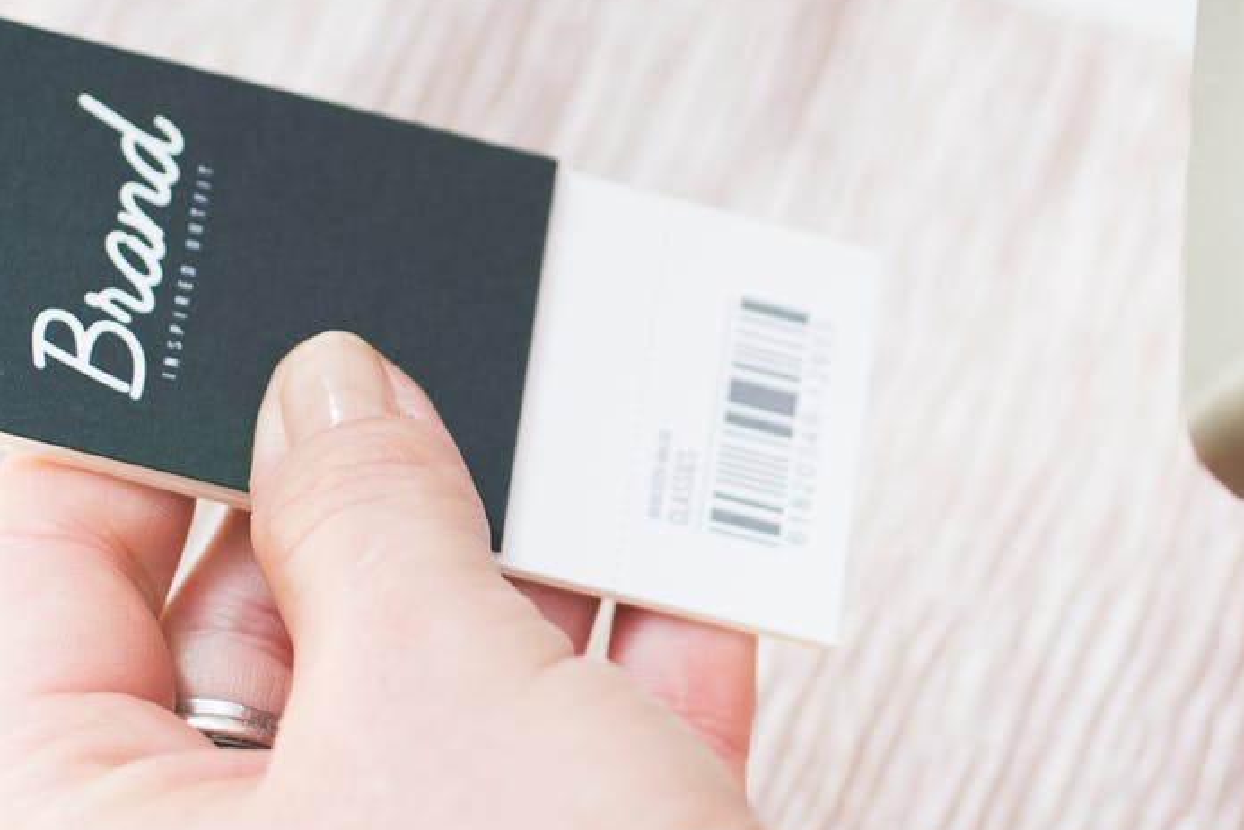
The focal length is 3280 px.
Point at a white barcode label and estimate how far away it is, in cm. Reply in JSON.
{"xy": [693, 410], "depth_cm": 34.1}
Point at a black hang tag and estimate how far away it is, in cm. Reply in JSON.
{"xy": [117, 243], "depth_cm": 32.6}
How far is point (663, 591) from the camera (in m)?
0.33
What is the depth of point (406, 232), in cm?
33.7
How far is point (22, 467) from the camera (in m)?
0.33
